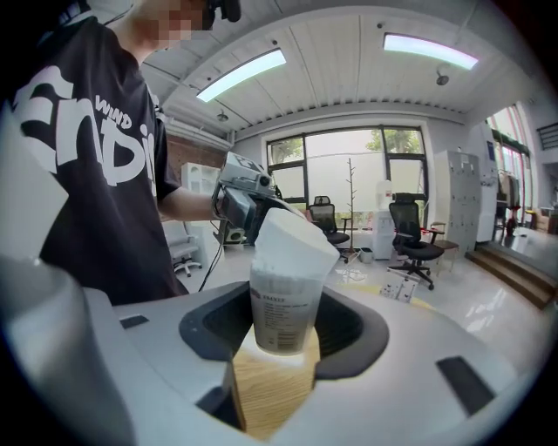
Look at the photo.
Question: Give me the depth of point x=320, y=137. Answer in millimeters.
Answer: The camera is 2643 mm from point x=320, y=137.

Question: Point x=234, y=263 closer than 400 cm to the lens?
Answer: yep

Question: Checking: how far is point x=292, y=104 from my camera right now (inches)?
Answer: About 81.3 in from the camera.

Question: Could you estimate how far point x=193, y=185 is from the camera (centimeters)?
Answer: I'd estimate 228.3 cm.

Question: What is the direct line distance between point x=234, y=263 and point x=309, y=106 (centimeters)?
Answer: Close to 341.5 cm.

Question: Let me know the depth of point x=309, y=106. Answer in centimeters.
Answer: That's 213.5 cm.

